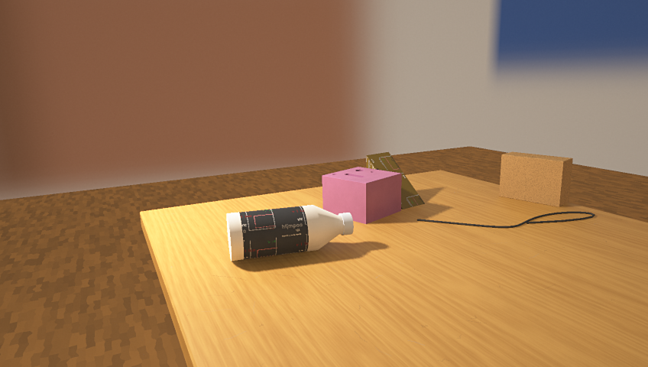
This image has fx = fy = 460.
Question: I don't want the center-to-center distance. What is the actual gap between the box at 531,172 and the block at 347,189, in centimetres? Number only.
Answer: 21.0

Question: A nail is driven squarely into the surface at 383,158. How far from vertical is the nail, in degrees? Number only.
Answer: 41

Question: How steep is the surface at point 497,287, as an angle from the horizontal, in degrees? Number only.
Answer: 0

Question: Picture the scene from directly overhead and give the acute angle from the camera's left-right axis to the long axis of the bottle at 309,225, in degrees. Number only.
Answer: 16

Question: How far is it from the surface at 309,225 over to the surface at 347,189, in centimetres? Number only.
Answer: 16.6

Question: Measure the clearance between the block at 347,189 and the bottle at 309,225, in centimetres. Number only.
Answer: 7.9

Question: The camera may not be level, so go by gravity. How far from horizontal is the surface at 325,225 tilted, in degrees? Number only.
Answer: 71

